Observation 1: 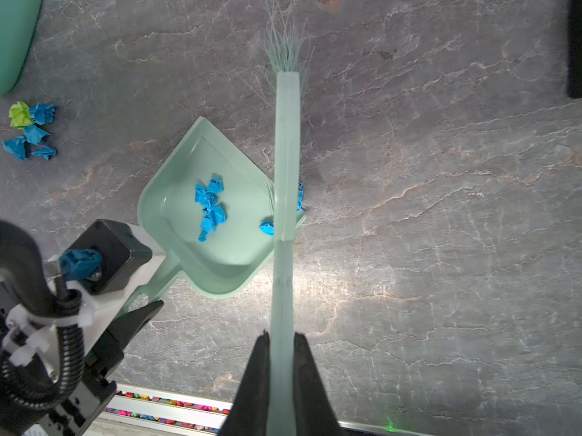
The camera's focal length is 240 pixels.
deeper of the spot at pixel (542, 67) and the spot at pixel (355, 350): the spot at pixel (355, 350)
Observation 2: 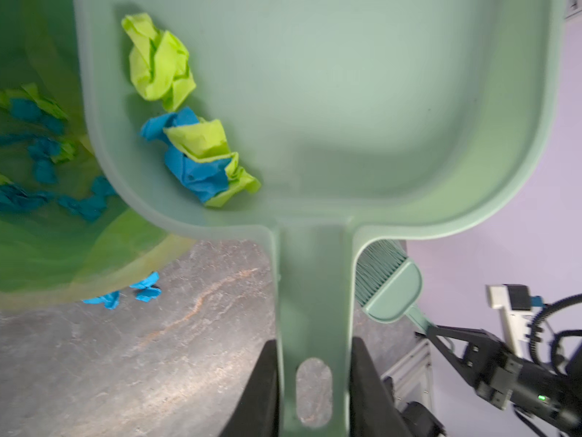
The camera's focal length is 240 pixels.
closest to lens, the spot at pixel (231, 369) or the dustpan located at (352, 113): the dustpan located at (352, 113)
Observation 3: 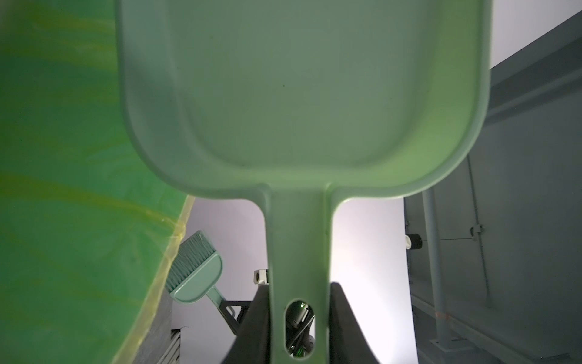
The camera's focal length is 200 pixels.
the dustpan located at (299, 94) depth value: 10.0 centimetres
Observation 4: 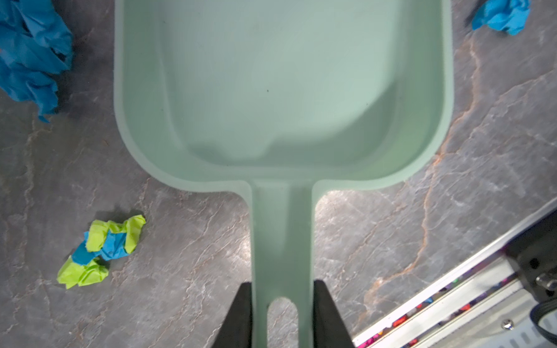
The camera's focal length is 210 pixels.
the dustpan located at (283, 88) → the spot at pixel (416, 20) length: 7.1 centimetres
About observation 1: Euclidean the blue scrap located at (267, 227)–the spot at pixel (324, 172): 7.8 centimetres
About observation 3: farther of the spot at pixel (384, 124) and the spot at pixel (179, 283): the spot at pixel (179, 283)
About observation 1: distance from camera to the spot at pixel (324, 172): 24.1 centimetres
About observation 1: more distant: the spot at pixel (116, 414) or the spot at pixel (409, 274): the spot at pixel (116, 414)
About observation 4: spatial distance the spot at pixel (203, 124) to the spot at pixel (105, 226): 9.2 centimetres
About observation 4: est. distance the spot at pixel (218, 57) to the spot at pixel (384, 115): 9.4 centimetres
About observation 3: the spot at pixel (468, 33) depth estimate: 8.0 centimetres
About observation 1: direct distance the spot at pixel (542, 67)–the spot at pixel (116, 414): 61.2 centimetres
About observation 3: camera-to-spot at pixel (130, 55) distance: 8.3 centimetres
